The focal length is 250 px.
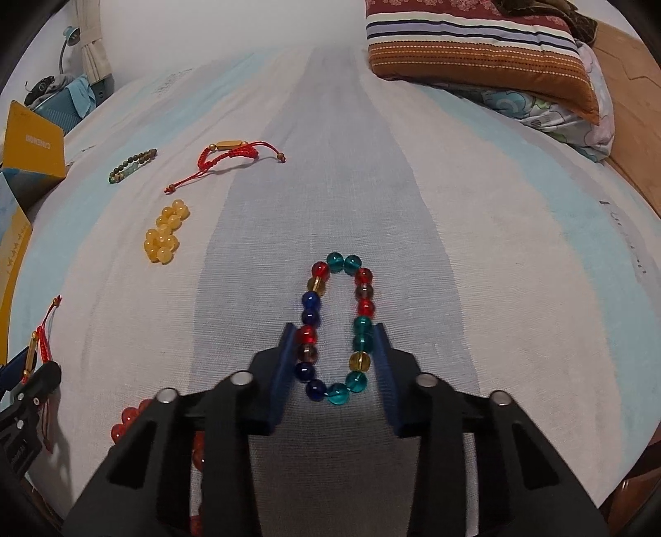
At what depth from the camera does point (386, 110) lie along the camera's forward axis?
1.051 ft

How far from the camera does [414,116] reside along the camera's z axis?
0.314 m

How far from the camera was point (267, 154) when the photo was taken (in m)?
0.210

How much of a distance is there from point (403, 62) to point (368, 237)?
0.625 m

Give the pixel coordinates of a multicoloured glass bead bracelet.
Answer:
(337,331)

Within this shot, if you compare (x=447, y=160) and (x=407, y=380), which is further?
(x=447, y=160)

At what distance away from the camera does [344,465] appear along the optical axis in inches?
3.11

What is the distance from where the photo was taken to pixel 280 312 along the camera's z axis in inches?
4.71

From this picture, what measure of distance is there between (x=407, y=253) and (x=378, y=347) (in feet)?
0.213

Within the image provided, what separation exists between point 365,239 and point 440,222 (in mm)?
57

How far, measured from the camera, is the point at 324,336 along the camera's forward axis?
114 millimetres

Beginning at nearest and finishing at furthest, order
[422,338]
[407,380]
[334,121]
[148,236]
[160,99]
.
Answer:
[407,380]
[422,338]
[148,236]
[334,121]
[160,99]

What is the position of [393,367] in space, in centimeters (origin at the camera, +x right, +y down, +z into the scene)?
(2.0, 3.5, 8.3)

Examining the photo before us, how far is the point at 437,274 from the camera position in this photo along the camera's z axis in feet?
0.447

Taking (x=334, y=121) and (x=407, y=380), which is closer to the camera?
(x=407, y=380)

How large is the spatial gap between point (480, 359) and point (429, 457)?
79 millimetres

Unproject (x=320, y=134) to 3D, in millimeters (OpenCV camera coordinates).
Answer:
(-18, -143, 244)

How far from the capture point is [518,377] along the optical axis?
0.098 meters
